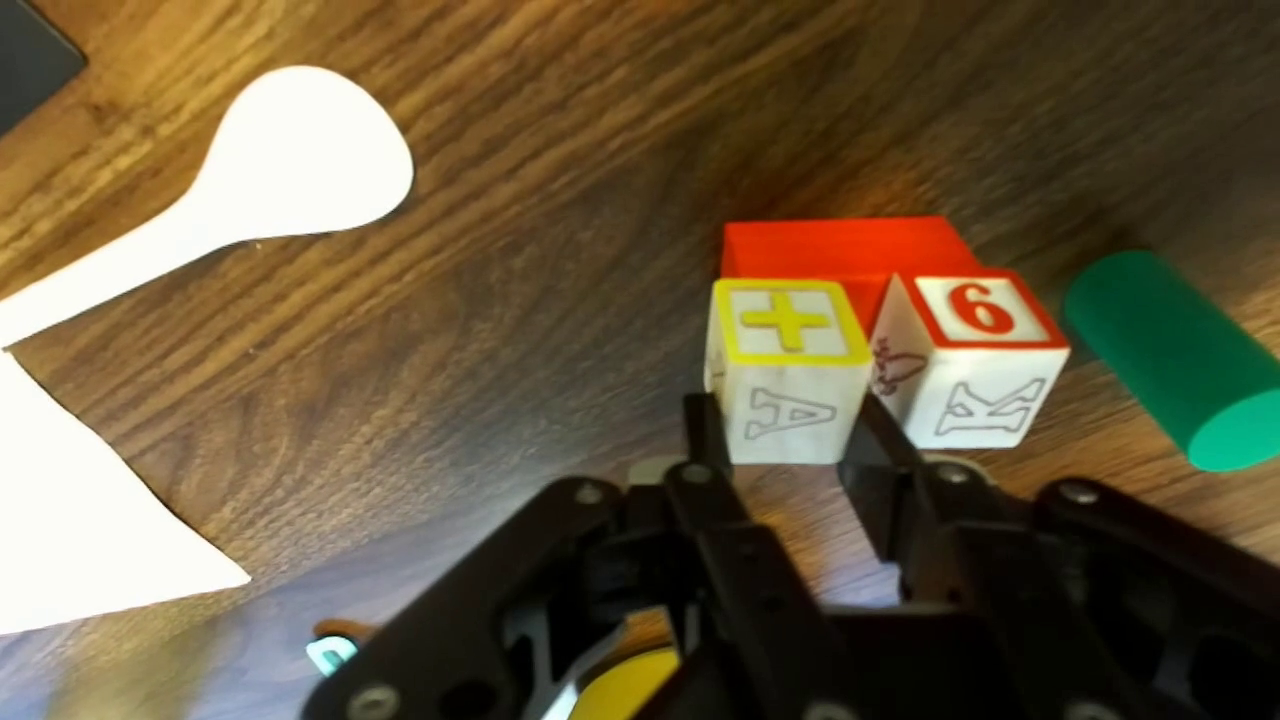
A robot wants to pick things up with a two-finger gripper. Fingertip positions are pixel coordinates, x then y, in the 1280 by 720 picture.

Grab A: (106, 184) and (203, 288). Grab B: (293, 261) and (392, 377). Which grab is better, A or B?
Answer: A

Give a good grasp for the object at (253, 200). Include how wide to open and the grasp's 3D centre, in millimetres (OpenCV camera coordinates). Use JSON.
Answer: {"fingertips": [[134, 142], [245, 274]], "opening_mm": 39, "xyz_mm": [-111, -37, 181]}

